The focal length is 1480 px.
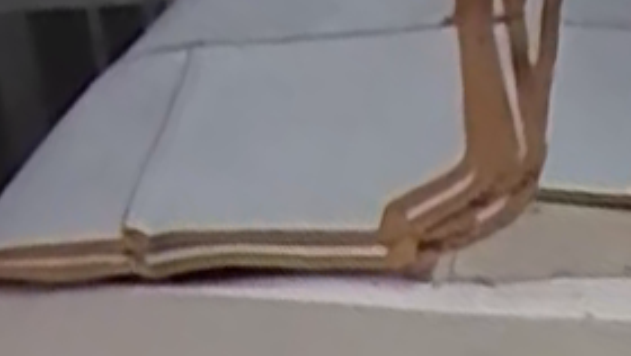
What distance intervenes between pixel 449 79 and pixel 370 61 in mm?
71

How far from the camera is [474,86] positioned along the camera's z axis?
2.180 ft

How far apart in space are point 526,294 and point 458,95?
6.48 inches

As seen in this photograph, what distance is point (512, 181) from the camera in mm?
593

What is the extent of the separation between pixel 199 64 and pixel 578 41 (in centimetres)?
21.6

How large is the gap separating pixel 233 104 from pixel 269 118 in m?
0.02

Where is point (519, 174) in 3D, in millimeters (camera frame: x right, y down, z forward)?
(82, -1, 596)

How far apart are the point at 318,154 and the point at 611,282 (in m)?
0.19

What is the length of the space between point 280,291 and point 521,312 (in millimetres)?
91

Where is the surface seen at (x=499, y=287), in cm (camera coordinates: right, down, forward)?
(6.5, 3.8, 52.3)

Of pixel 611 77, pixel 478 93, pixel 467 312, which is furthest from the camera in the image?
pixel 611 77

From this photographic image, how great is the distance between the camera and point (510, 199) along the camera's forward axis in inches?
22.78

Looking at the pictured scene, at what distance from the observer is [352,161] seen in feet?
2.14

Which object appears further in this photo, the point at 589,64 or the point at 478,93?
the point at 589,64

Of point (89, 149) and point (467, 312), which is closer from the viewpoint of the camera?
point (467, 312)

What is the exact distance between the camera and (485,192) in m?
0.59

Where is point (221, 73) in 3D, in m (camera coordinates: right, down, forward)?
(-0.046, -0.052, 0.727)

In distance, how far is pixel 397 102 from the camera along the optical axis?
675mm

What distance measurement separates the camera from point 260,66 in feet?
2.42

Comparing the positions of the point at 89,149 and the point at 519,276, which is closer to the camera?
the point at 519,276

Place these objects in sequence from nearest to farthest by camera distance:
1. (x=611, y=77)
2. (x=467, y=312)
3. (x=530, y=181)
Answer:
(x=467, y=312), (x=530, y=181), (x=611, y=77)

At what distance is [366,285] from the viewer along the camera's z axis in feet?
1.76

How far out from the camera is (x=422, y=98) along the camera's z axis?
665 millimetres
